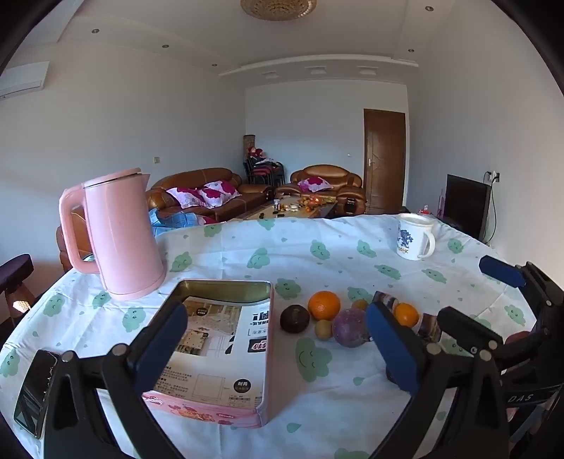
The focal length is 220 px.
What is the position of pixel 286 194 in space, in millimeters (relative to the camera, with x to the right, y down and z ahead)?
(174, -795, 3552)

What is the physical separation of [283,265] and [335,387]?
282mm

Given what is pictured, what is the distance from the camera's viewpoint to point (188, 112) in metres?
2.785

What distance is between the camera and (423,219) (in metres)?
0.452

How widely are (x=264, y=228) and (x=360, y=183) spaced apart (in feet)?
11.930

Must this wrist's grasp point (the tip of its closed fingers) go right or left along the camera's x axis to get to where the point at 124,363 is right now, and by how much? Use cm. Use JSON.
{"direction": "left", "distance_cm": 5.5}

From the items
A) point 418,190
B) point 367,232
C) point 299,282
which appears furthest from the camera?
point 418,190

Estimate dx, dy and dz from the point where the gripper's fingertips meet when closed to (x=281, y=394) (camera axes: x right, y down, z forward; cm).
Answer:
(0.6, 12.3, 5.2)

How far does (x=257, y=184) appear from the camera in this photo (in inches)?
161.92

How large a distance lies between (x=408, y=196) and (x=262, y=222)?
424.0cm

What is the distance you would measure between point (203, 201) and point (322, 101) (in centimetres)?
321.6

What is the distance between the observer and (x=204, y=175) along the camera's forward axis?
308.5 centimetres

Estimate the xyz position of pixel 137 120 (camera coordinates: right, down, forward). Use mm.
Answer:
(-1757, -1531, 1992)

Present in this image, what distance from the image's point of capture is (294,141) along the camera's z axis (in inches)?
163.48

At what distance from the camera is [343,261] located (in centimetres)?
45.5

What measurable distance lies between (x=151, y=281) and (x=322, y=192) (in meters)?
3.283

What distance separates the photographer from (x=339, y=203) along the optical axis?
10.485ft

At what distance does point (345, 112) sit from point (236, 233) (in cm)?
429.8

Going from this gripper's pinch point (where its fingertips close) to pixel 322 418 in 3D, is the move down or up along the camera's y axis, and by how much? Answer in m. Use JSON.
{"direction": "down", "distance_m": 0.135}

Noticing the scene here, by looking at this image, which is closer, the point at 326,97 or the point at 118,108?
the point at 118,108

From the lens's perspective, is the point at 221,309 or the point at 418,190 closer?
the point at 221,309

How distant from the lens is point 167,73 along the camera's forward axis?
2137mm

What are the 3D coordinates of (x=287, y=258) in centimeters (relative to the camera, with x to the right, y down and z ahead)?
(2.5, 3.8, 46.6)

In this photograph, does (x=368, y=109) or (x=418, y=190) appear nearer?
(x=418, y=190)

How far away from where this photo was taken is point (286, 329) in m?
0.269

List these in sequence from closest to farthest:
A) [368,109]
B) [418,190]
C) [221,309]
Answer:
[221,309] → [418,190] → [368,109]

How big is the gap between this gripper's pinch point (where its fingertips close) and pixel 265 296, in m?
0.195
